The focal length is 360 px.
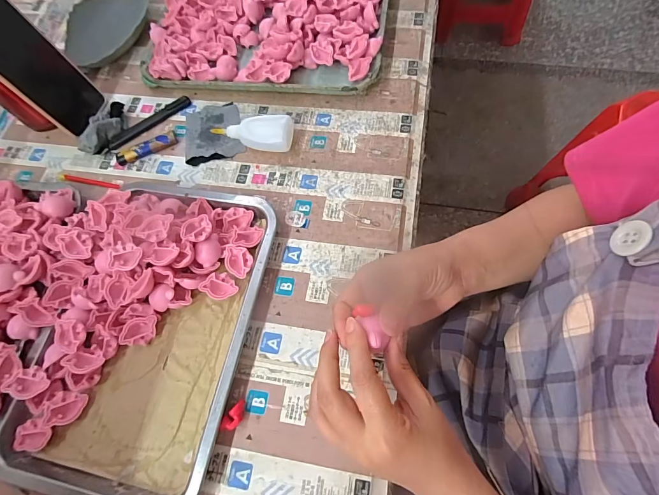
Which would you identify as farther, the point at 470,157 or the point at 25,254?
the point at 470,157

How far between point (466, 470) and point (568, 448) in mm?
70

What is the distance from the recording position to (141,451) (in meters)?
0.33

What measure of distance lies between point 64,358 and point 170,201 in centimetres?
18.8

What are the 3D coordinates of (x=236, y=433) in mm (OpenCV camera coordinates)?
(-86, 171, 333)

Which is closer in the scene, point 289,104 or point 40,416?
point 40,416

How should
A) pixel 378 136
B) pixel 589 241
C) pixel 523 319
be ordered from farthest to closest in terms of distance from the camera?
pixel 378 136
pixel 523 319
pixel 589 241

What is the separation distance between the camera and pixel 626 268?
22.3 cm

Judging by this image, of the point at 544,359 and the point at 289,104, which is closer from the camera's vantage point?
the point at 544,359

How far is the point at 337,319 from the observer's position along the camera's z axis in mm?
270

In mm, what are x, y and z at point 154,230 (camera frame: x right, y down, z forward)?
(-179, -17, 371)

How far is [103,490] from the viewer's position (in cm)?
31.4

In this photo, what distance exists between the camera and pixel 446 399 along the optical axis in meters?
0.38

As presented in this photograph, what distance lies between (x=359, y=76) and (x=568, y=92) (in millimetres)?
1251

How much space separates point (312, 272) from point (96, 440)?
0.846ft

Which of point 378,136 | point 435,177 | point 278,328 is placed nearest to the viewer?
point 278,328

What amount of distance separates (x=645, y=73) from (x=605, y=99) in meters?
0.19

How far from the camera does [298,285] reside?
0.39 metres

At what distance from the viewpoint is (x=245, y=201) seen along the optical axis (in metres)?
0.41

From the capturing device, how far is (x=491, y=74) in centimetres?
137.9

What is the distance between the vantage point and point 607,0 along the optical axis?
1456 millimetres

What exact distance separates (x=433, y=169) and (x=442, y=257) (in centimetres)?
100.0

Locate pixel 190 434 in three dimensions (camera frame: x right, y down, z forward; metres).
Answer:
(-0.128, 0.172, 0.334)
